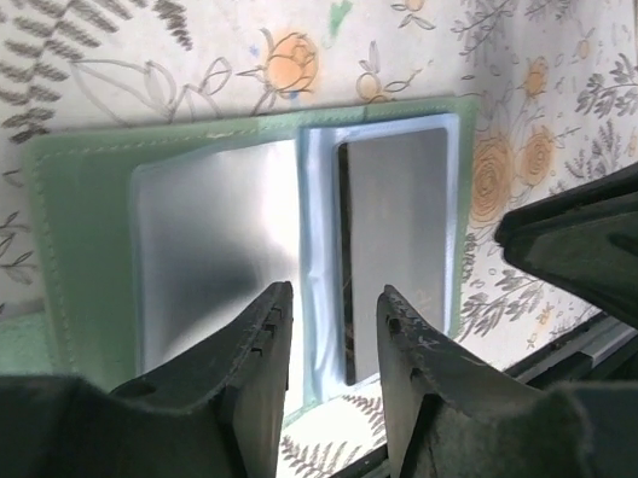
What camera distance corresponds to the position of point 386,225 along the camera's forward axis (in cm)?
17.4

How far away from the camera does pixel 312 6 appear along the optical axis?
0.501 ft

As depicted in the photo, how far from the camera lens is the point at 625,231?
16.2 centimetres

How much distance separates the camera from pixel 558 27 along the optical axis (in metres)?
0.238

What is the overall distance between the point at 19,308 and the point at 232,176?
6.1cm

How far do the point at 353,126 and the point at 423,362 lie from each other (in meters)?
0.100

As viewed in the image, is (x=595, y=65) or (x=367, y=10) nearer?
(x=367, y=10)

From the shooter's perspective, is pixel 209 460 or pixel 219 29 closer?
pixel 209 460

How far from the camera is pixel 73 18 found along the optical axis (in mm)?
115

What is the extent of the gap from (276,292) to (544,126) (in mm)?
182

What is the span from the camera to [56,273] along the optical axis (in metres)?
0.124

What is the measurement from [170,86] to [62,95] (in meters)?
0.026

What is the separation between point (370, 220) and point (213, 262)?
0.054 meters

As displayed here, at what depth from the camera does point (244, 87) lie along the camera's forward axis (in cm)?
14.5

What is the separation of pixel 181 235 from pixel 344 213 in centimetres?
5.4

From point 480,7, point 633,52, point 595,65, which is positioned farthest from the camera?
point 633,52

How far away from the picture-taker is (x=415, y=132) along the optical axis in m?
0.180

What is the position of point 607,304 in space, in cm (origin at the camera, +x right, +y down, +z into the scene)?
(9.7, 2.2, 17.1)

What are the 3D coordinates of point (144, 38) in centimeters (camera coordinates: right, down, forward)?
(-4.2, -4.9, 12.6)

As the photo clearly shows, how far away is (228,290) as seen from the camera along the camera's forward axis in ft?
0.495

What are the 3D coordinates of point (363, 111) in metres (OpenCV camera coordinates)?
(0.015, -0.043, 0.173)

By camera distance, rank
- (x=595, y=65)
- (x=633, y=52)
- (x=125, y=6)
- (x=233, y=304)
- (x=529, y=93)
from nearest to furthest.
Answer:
(x=125, y=6)
(x=233, y=304)
(x=529, y=93)
(x=595, y=65)
(x=633, y=52)

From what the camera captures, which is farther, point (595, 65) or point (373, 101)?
point (595, 65)
